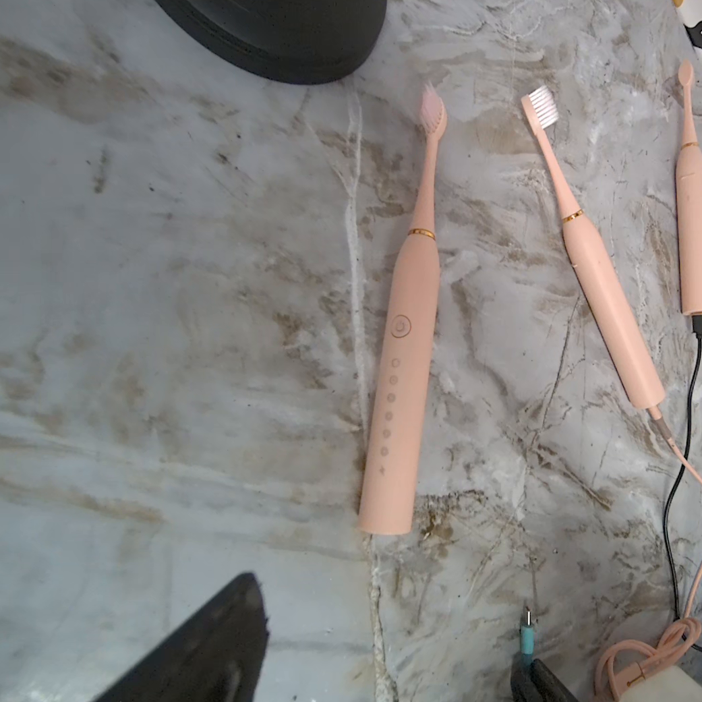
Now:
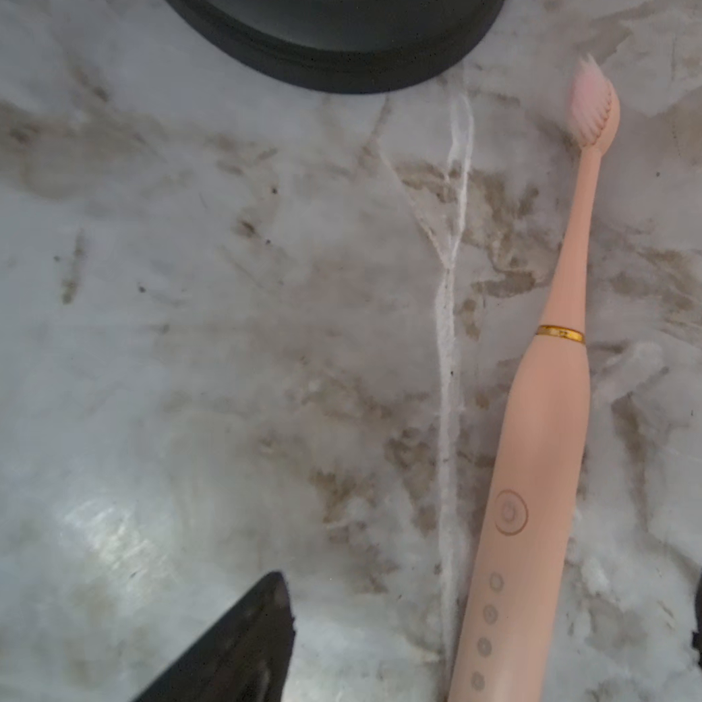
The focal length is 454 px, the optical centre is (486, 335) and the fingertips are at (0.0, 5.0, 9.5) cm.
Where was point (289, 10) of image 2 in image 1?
[251, 26]
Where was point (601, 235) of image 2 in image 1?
[439, 187]
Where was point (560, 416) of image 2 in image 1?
[424, 277]
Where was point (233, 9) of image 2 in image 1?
[210, 15]
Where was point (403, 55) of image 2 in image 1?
[317, 64]
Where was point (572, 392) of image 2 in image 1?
[430, 265]
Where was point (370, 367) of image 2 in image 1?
[307, 252]
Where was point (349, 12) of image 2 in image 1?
[288, 34]
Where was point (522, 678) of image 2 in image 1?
[412, 416]
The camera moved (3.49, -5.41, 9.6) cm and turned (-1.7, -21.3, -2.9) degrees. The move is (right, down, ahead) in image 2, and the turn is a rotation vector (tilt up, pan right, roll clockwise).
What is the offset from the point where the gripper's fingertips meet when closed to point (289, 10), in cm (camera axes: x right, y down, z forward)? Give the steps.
In image 1: (251, 26)
Lens distortion: small
With the camera's turn undone = (251, 26) rotated by (1.7, 21.3, 2.9) degrees = (449, 33)
Disparity in x = 449 - 289 = 160 px
Pixels from centre = 449 - 486 = -37 px
Depth = (focal length * move right - pixels from centre * move ahead) / disparity = (454 * 3.49 - (-37) * 9.6) / 160 = (1584.46 - (-355.2)) / 160 = 1939.66 / 160 = 12.1 cm
Right of the camera ≈ -5.2 cm
Down from the camera ≈ -8.1 cm
Offset = (right, down, depth) - fingertips = (-5.2, -8.1, 12.1) - (0.0, 5.0, 9.5) = (-5.2, -13.1, 2.6) cm
Would closing now pinch that exact spot? no
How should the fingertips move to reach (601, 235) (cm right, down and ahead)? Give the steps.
In image 1: (439, 187)
Lens distortion: small, but non-square pixels can throw off triangulation
Depth by eye ≈ 15.2 cm
Right of the camera ≈ 3.8 cm
Down from the camera ≈ -3.1 cm
Offset = (right, down, depth) - fingertips = (3.8, -3.1, 15.2) - (0.0, 5.0, 9.5) = (3.8, -8.1, 5.7) cm
Would closing now pinch that exact spot? no
